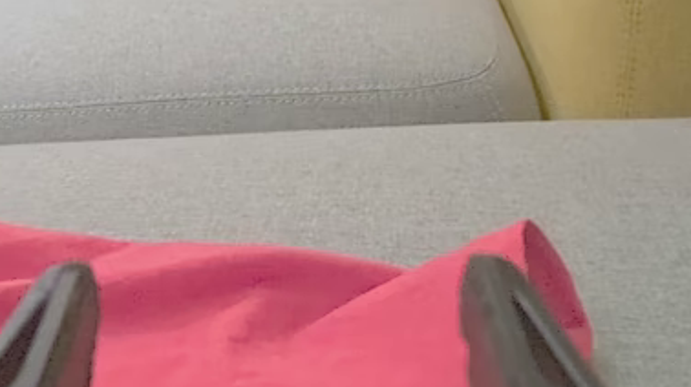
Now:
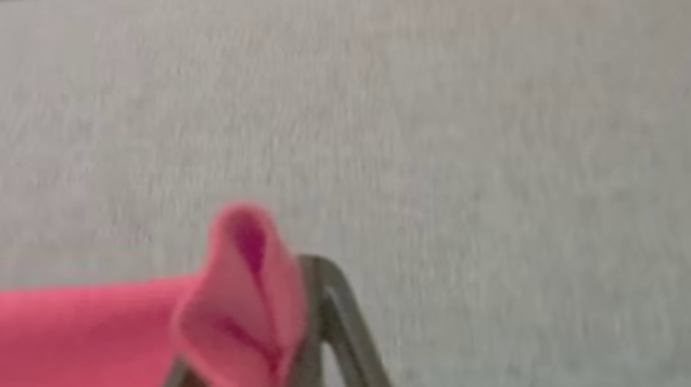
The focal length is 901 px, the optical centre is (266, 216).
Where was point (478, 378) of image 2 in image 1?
[569, 266]
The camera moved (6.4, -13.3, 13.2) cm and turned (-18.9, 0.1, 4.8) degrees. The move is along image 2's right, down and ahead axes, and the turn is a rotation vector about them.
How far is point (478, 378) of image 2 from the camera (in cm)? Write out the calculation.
Same point in image 1: (569, 266)
Lens distortion: small
With the camera's turn undone = (569, 266) rotated by (18.9, -0.1, -4.8) degrees = (570, -64)
Disparity in y = -64 - 378 = -442 px
Pixels from centre = -64 - 216 = -280 px
Depth = (focal length * move down - pixels from centre * move ahead) / disparity = (901 * (-13.3) - (-280) * 13.2) / (-442) = (-11983.3 - (-3696)) / (-442) = -8287.3 / (-442) = 18.7 cm
